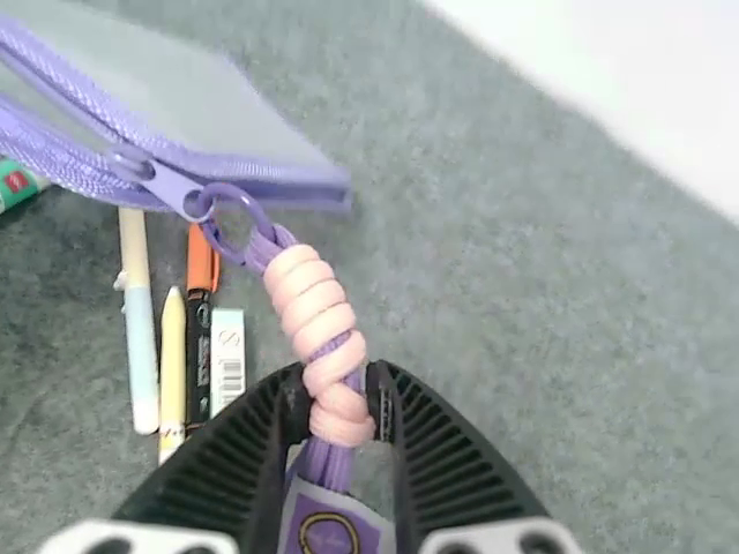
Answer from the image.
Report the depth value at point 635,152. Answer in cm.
Approximately 48.4 centimetres.
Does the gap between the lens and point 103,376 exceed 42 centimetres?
nope
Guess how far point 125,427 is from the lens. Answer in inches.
9.6 inches from the camera.
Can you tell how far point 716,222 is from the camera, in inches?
19.1 inches or so.
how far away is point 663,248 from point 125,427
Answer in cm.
It's about 42.0 centimetres.
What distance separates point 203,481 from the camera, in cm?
Maybe 8.6 centimetres.
